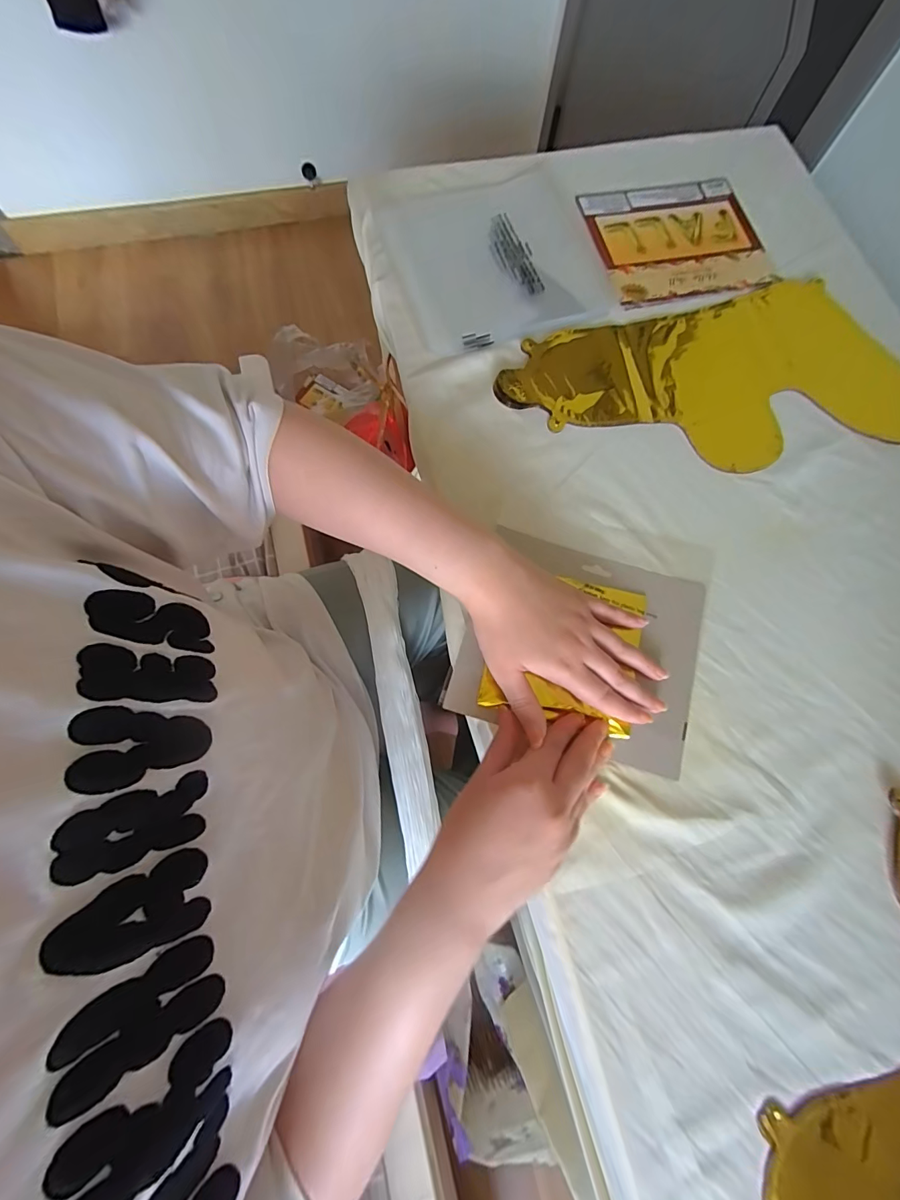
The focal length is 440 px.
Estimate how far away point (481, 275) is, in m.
0.467
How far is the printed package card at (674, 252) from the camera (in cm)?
48.9
